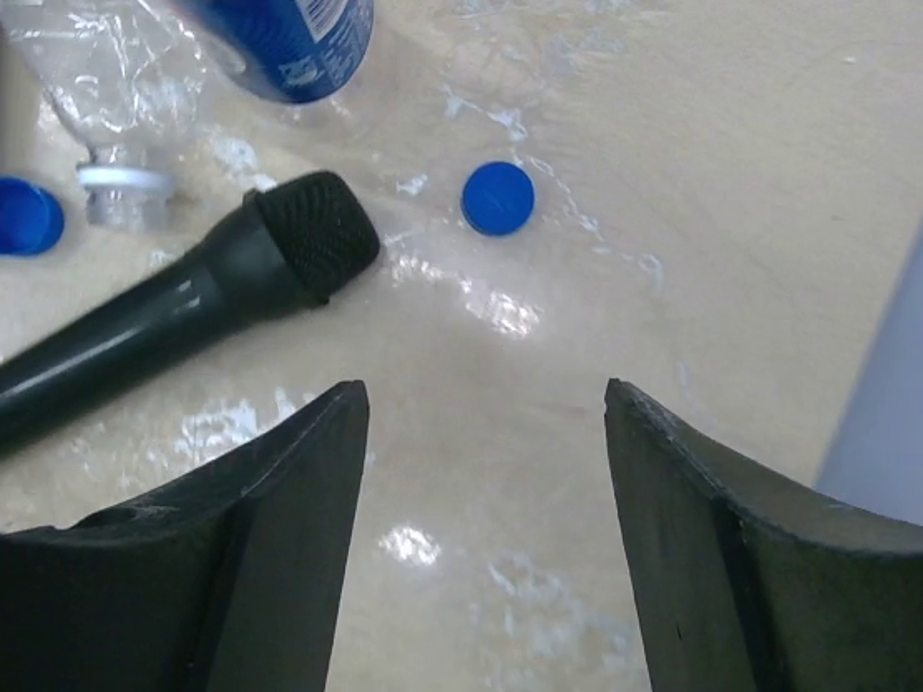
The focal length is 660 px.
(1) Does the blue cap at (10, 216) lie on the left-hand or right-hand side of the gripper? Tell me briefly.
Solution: Easy: left.
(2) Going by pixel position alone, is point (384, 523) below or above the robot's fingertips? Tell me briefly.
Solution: In the photo, point (384, 523) is below the robot's fingertips.
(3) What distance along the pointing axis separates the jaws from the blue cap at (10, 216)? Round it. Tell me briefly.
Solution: About 11 centimeters along the axis.
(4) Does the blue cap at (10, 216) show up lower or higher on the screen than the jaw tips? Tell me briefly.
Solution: The blue cap at (10, 216) is higher in the shot.
